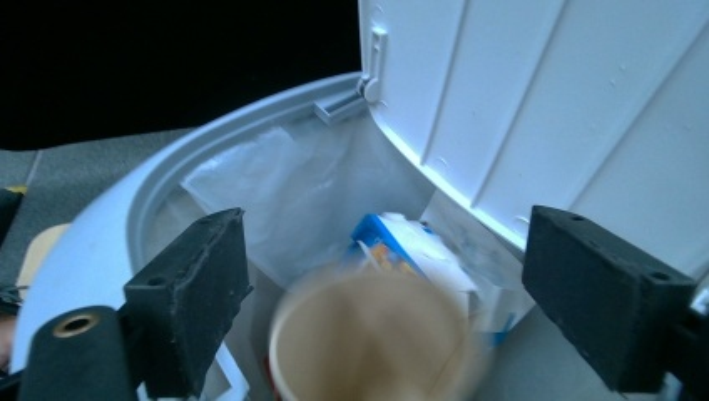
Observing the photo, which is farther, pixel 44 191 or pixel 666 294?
pixel 44 191

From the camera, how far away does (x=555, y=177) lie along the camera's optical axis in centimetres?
13.2

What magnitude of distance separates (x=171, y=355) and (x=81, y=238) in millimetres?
81

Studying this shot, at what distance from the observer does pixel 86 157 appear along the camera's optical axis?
1453 mm

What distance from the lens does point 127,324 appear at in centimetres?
6.3

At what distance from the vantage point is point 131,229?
123mm

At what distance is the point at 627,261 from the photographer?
0.224ft

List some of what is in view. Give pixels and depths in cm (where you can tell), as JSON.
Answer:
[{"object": "paper cup", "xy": [373, 343]}, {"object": "blue carton", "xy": [393, 243], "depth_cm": 24.0}]

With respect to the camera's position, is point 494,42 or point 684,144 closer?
point 684,144

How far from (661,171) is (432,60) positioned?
0.089 m

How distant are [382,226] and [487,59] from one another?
0.138m

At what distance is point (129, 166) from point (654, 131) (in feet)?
5.425

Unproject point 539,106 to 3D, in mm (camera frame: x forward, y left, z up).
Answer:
(125, -64, 33)

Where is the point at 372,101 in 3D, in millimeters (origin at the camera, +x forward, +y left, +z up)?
(194, -10, 54)

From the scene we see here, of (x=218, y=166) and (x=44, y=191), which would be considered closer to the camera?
(x=218, y=166)

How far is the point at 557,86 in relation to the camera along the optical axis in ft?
0.382

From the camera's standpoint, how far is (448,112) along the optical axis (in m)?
0.159

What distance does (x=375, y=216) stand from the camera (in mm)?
254
